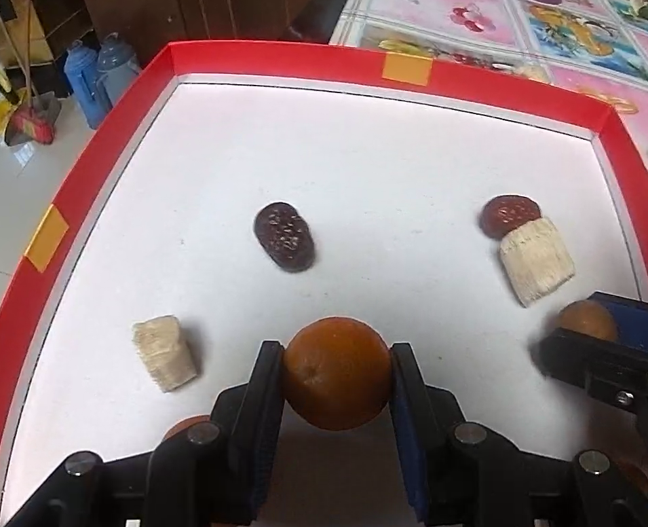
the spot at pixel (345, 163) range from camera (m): 0.187
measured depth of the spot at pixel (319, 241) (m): 0.164
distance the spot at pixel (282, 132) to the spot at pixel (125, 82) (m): 1.379
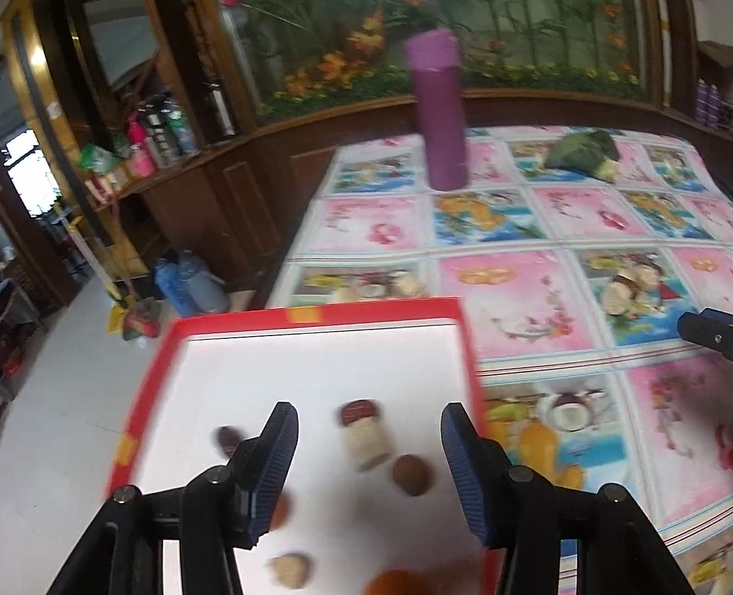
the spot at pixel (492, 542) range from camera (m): 0.058
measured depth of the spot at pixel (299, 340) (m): 0.276
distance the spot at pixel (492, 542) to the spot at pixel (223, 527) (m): 0.062
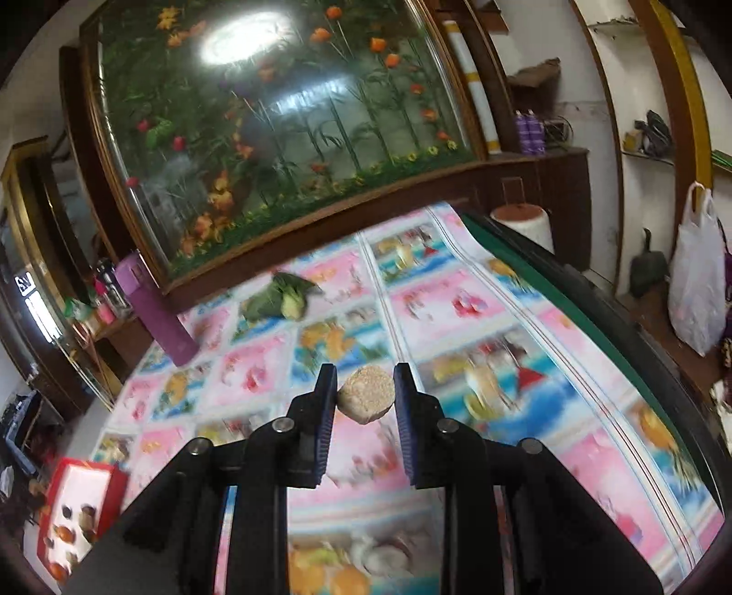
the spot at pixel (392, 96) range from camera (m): 1.052
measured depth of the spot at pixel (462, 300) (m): 0.341
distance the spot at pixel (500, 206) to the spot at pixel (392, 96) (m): 0.736
